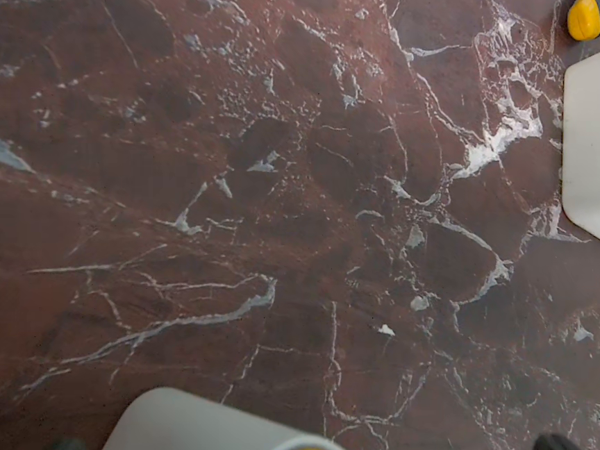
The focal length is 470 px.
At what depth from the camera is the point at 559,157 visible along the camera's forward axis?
33.7 centimetres

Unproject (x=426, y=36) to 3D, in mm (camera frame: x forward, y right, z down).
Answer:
(272, 76, -106)

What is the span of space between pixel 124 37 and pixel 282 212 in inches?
3.54

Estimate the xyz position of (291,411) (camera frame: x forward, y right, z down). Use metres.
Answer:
(0.195, -0.003, 0.070)

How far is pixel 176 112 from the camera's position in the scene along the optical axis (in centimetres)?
18.2

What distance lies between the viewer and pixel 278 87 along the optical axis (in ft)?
0.686

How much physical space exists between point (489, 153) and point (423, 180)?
66 millimetres

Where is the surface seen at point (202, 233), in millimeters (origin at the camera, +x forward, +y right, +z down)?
(182, -38, 3)

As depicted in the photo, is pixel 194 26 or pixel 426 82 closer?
pixel 194 26

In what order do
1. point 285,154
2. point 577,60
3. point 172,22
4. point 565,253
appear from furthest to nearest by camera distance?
point 577,60 > point 565,253 > point 285,154 > point 172,22

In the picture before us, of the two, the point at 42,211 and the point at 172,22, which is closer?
the point at 42,211

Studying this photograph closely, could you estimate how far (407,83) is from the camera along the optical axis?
25.7 cm

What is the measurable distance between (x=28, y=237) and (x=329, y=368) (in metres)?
0.126

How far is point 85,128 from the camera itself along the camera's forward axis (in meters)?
0.163

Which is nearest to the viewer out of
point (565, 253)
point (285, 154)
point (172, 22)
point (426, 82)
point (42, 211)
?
point (42, 211)

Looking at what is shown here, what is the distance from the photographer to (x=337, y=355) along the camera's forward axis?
21.0 cm

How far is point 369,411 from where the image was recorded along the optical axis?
0.216 m

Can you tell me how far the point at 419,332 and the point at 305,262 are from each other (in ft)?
0.245

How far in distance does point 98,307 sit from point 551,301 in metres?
0.275

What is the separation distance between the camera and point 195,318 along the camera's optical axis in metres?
0.177

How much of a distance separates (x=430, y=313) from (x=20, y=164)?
0.194m

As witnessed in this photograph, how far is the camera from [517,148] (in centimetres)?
30.8

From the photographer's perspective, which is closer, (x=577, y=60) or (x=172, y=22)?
(x=172, y=22)
